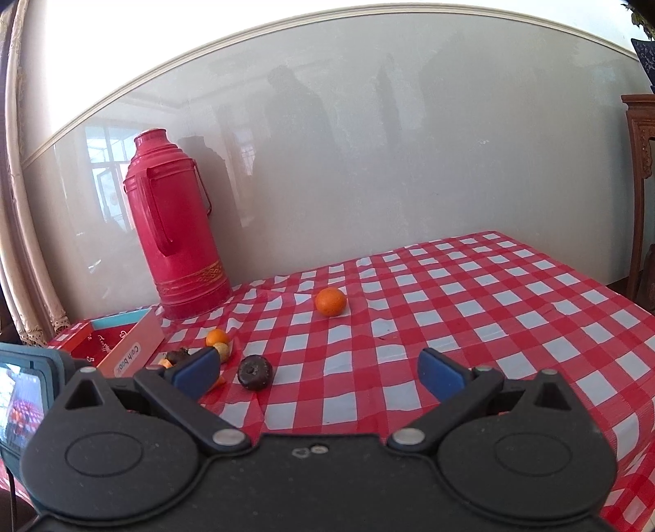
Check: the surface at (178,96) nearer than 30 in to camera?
Yep.
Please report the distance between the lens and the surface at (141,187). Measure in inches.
Roughly 16.4 in.
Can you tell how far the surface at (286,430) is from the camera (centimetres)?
Roughly 23.9 cm.
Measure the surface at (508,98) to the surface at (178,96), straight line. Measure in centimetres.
Roughly 74.7 cm.
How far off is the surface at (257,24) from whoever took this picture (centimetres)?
Roughly 47.8 cm.
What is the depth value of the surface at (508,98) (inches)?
Roughly 20.2 in.
